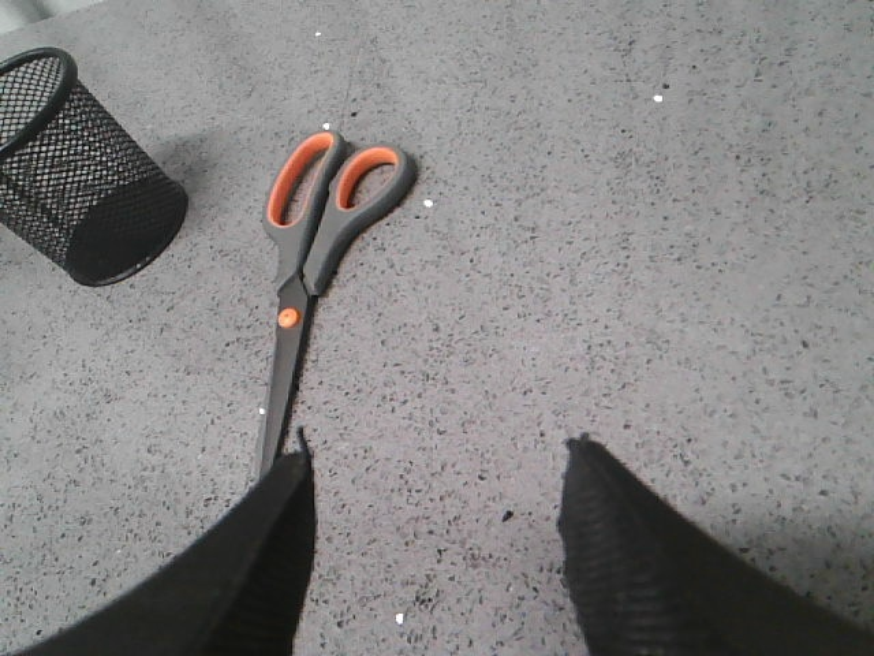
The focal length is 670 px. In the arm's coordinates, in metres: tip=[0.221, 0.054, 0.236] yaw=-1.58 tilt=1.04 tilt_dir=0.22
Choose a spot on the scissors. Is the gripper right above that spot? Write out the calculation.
Scissors: pixel (314, 239)
Where the gripper would land: (589, 632)
Offset right in the picture ~ -0.105 m
Offset up in the picture ~ 0.188 m
Picture right, in the arm's axes = (cos(yaw), sin(yaw)) = (cos(-1.58), sin(-1.58)) = (-0.009, -1.000)
Picture up, in the arm's axes = (-sin(yaw), cos(yaw)) = (1.000, -0.009)
Move = offset right * picture right + offset up * picture up = -0.105 * (-0.009, -1.000) + 0.188 * (1.000, -0.009) = (0.189, 0.103) m
Target = tip + move = (0.221, 0.054) + (0.189, 0.103) = (0.410, 0.157) m
Length of the move = sqrt(0.189**2 + 0.103**2) = 0.215 m
Lined up (within 0.02 m)? 0.215 >= 0.02, so no
